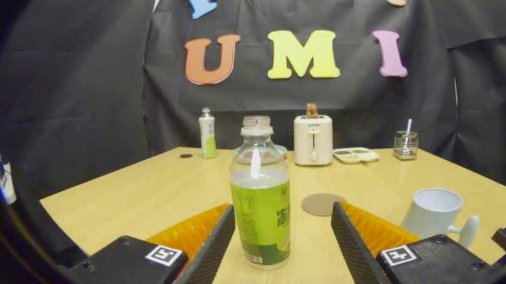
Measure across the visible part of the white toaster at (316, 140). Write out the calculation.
Actual size ≈ 12.1 cm
Edges: (294, 140), (332, 140)
Size in the image = 332 - 294 = 38 px
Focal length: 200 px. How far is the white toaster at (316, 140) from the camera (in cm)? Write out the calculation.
Distance = focal length × actual size / size in the image = 200 × 12.1 / 38 = 63.7 cm
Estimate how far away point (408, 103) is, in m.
0.84
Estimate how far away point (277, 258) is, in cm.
17.6
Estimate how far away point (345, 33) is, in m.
0.87
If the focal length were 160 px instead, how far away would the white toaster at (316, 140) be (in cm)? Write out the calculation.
Distance = focal length × actual size / size in the image = 160 × 12.1 / 38 = 50.9 cm
